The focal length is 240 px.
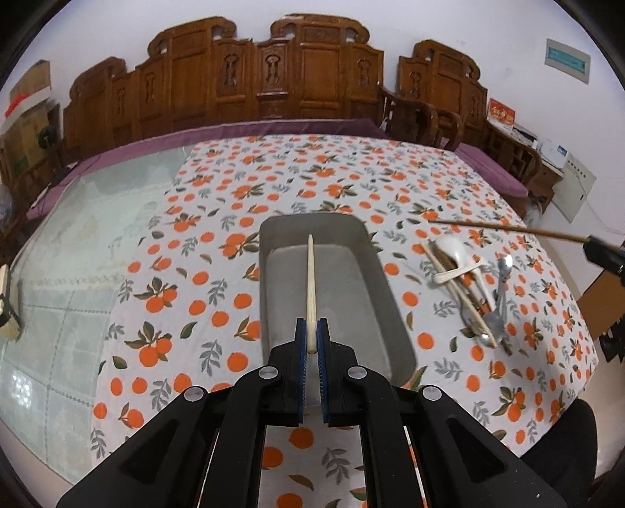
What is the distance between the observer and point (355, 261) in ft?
1.01

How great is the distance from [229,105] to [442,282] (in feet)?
4.16

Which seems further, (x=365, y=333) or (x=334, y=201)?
(x=334, y=201)

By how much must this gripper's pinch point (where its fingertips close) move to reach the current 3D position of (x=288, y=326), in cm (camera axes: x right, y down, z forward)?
(-2.4, 2.8, 11.3)

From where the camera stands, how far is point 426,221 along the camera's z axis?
0.38 meters

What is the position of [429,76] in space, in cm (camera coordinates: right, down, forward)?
(69.8, -112.9, 96.3)

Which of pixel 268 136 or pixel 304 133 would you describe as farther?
pixel 304 133

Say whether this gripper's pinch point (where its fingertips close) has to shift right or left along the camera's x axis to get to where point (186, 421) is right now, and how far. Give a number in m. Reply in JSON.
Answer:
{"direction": "left", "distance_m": 0.037}

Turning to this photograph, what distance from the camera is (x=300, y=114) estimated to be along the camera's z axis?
3.545ft

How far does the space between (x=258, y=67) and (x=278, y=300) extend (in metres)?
1.26

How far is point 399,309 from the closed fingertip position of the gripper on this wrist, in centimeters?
10.7

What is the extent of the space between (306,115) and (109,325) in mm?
1247

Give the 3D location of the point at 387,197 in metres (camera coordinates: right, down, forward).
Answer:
(0.140, -0.128, 0.420)

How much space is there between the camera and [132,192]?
414mm

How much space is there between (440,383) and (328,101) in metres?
1.30

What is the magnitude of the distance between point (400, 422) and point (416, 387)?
7.35 inches

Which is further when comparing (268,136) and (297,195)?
(268,136)

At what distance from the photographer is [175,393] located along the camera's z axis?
183mm

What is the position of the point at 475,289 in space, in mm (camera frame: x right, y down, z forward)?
(237, 35, 290)

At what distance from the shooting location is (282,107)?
104.8 cm

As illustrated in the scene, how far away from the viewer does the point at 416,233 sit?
35.9 centimetres

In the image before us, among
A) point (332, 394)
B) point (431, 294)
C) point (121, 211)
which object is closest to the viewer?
point (332, 394)

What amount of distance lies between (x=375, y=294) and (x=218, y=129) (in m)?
1.10

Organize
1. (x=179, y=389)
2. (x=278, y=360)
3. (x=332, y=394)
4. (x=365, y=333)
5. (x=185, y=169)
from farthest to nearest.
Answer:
(x=185, y=169) > (x=365, y=333) > (x=179, y=389) > (x=278, y=360) > (x=332, y=394)

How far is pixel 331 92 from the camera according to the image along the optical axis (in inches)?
40.34

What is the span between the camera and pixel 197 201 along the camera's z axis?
38.2 centimetres

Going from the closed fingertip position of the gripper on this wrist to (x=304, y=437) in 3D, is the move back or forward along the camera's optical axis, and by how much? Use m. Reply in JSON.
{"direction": "forward", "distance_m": 0.042}
